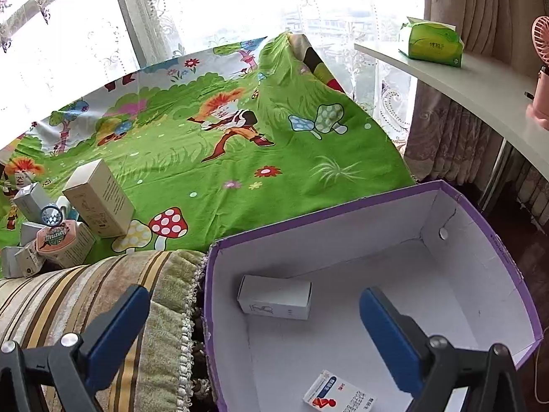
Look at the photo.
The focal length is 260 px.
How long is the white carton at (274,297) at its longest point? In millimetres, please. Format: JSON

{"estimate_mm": 85}

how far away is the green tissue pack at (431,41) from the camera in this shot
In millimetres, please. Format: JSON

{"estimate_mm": 341}

